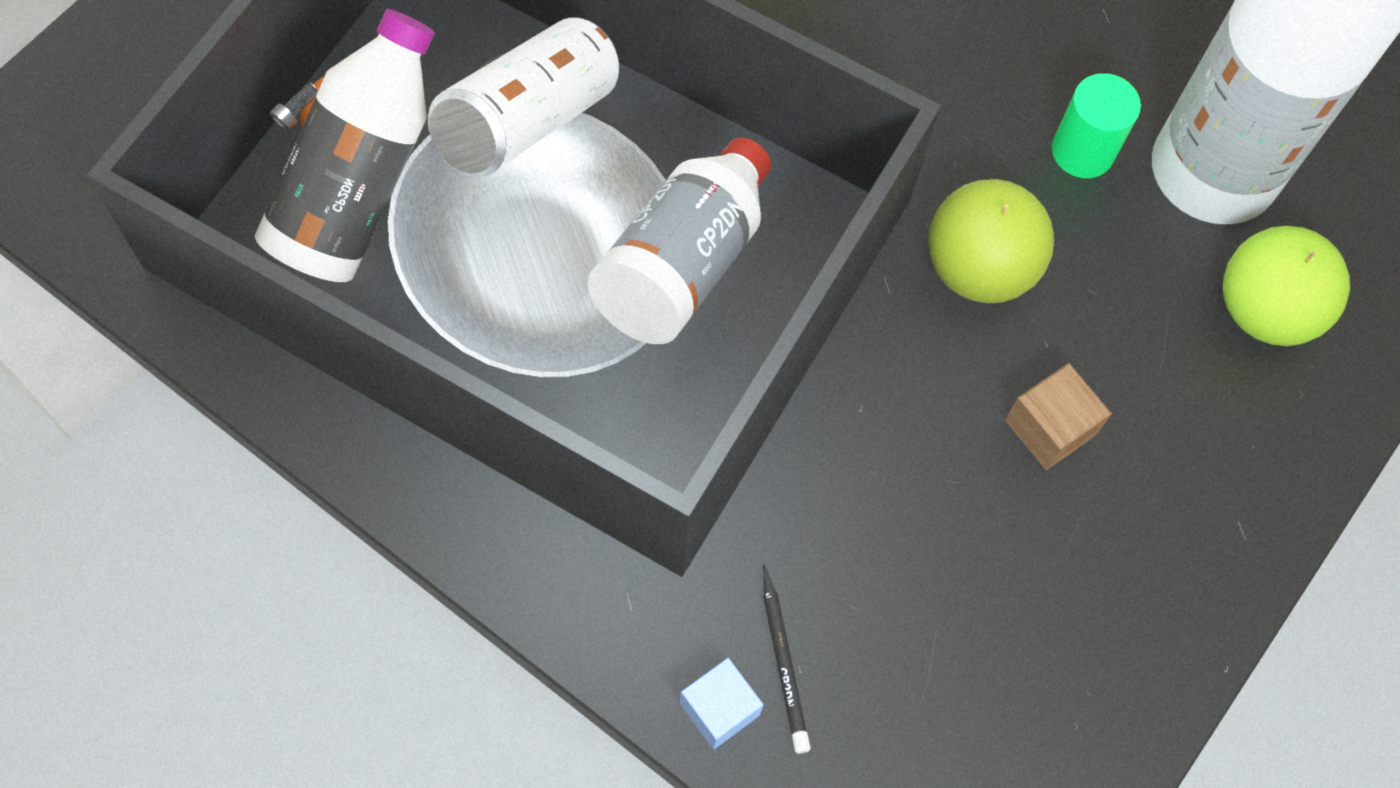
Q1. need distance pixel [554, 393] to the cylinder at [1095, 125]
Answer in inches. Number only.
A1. 15.2

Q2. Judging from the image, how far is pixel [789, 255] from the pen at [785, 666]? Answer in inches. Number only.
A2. 10.7

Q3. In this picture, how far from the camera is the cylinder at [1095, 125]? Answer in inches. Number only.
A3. 41.6

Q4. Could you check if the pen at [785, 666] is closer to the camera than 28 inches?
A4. no

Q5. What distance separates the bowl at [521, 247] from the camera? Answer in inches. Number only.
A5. 40.2

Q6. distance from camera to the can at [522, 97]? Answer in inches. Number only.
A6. 36.8

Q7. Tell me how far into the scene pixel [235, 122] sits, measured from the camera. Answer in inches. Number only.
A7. 41.4

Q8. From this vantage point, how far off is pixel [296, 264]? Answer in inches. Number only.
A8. 37.7

